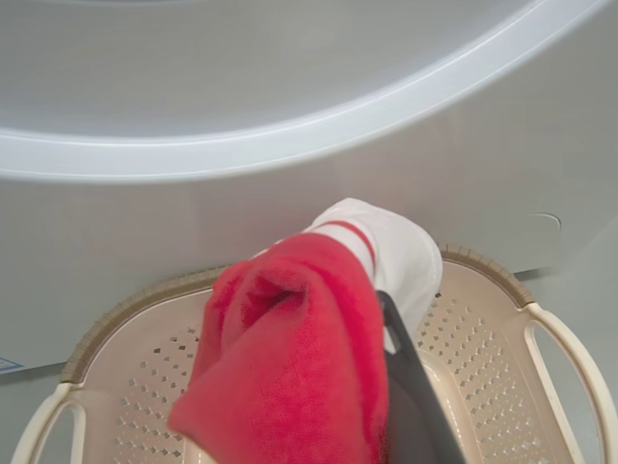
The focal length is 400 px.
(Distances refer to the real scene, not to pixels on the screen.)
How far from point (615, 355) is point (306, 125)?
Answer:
0.382m
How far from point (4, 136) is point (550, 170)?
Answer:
0.268m
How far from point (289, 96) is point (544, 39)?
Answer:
0.103m
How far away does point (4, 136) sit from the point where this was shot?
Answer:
0.172m
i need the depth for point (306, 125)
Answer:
0.186m
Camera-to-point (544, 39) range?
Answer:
0.148m
